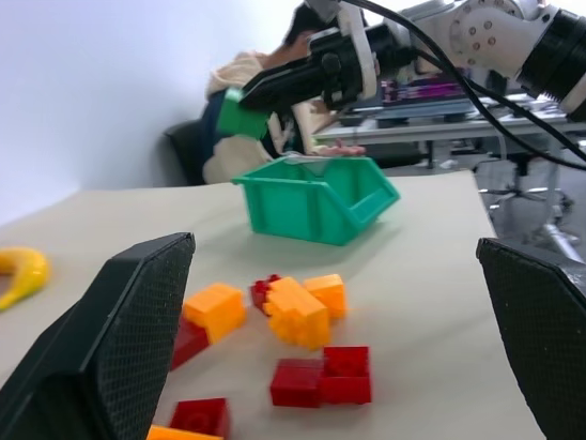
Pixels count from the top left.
What is the distance between the surface at (293, 393) and the surface at (123, 277), measured point to point? Reply in plain English. -> It comes to 225 millimeters.
What is the Euclidean distance between the surface at (385, 205) and the surface at (361, 398)? Reply in plain English. -> About 311 millimeters, straight-line.
Need depth of the surface at (361, 398) from the camera. Reply in plain English. -> The camera is 267 millimeters from the surface at (361, 398).
Which is at less depth: the surface at (151, 375) or the surface at (385, 205)? Reply in plain English. -> Pretty sure it's the surface at (151, 375).
The surface at (130, 435) — depth? Reply in plain English. -> Maybe 68 millimeters.
Is the surface at (293, 393) nearer than 500 millimeters to the camera or not? Return a boolean. -> true
